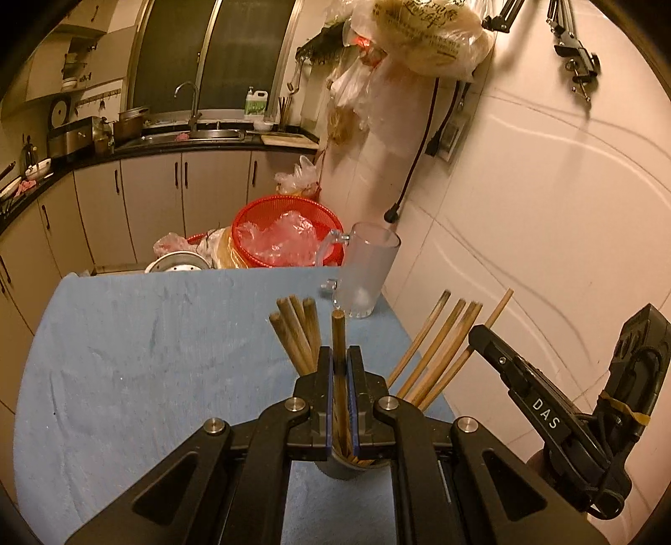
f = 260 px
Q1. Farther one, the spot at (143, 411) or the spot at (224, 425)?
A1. The spot at (143, 411)

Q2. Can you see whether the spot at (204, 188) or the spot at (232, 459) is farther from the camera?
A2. The spot at (204, 188)

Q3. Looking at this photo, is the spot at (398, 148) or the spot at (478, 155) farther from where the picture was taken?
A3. The spot at (398, 148)

